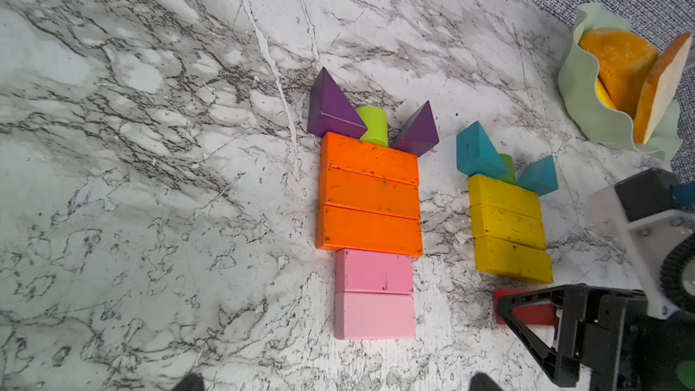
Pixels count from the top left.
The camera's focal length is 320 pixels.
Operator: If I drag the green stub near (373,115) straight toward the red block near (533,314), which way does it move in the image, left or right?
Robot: right
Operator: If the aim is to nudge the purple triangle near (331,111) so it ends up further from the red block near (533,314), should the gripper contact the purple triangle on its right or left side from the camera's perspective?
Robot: right
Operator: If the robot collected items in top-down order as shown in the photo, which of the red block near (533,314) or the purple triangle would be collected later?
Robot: the red block
